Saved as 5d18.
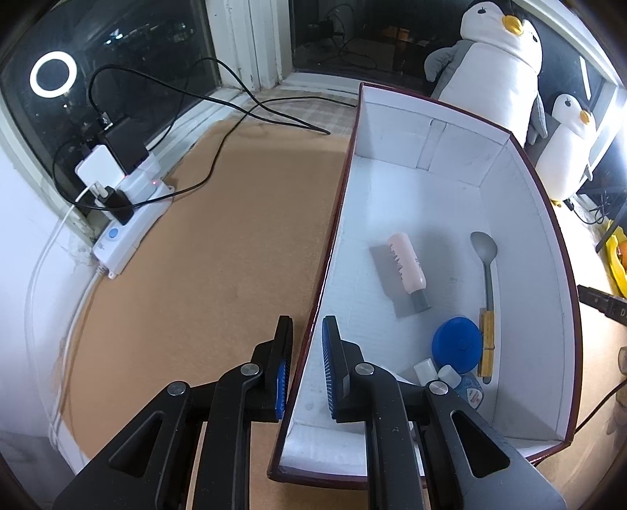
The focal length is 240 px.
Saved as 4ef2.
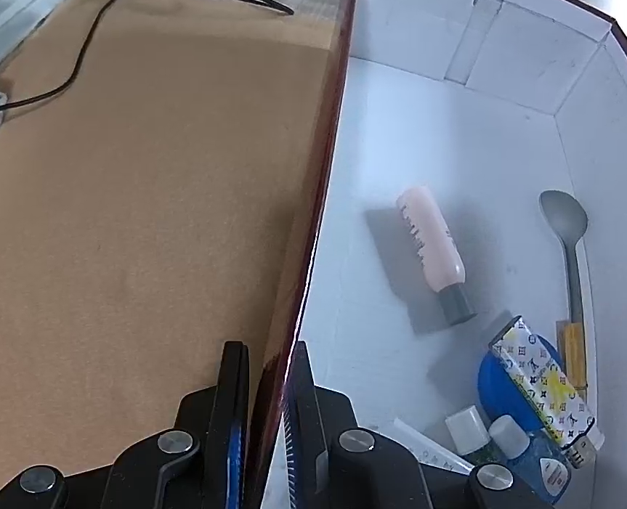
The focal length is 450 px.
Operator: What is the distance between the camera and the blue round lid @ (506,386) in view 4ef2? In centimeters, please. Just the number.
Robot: 18.8
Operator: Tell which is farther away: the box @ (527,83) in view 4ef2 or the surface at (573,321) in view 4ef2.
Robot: box @ (527,83) in view 4ef2
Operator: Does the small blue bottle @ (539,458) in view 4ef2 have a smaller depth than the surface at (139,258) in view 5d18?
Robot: Yes
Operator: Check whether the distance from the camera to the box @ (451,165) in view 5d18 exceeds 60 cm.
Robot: No
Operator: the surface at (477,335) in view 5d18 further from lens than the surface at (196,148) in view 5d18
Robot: No
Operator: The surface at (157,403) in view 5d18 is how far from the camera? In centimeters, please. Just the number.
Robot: 5.6
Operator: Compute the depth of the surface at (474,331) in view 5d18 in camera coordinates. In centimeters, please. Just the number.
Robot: 16.8
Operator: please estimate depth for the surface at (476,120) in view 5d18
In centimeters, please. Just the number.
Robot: 18.5
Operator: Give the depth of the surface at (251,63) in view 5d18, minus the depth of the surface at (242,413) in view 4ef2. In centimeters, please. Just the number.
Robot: 25.2
